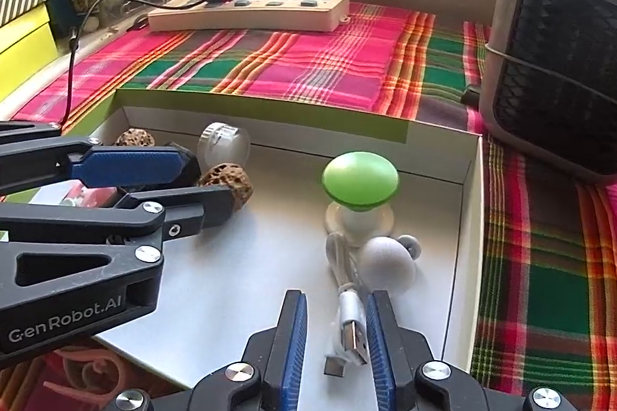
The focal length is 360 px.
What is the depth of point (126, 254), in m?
0.087
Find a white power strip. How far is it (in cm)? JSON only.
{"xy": [250, 14], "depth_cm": 35.2}
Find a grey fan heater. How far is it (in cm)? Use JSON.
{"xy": [580, 62], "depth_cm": 15.0}
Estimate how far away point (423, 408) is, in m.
0.065
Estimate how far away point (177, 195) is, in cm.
12.6
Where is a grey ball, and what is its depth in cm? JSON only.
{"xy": [388, 269], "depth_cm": 13.7}
